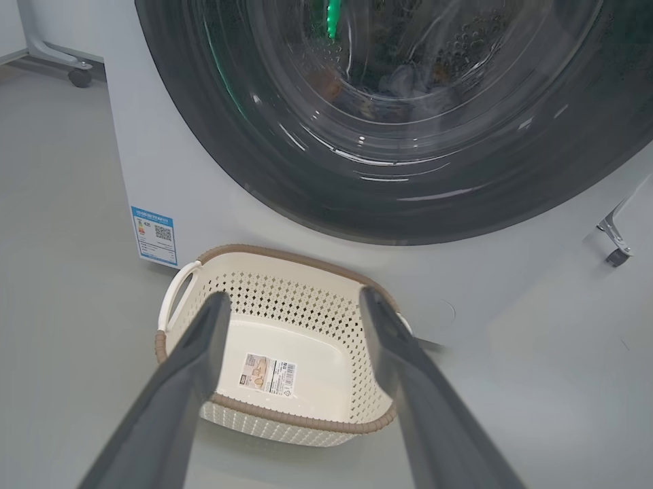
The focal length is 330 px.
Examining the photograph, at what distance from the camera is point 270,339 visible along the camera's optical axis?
504 millimetres

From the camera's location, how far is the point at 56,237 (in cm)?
52.9

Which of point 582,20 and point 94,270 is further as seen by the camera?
point 94,270

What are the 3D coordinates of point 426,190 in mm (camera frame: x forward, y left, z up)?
(357, -102, 54)

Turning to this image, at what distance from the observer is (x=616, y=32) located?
10.23 inches

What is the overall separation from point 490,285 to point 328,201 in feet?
0.811

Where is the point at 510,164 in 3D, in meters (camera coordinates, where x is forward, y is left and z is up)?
(0.327, -0.169, 0.073)

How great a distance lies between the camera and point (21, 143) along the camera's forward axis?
2.147 feet

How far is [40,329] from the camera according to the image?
0.420m

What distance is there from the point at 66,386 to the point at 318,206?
38.3cm

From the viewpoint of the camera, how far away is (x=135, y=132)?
14.65 inches

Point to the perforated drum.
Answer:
(464, 47)

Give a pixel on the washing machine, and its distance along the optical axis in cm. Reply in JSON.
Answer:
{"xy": [179, 170], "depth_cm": 40.0}

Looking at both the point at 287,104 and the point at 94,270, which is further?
the point at 94,270

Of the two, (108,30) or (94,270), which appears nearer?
(108,30)

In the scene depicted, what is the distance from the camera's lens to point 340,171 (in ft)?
1.190

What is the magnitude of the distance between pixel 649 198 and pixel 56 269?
1.924 metres

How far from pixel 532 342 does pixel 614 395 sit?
157mm

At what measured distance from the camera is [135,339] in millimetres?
452
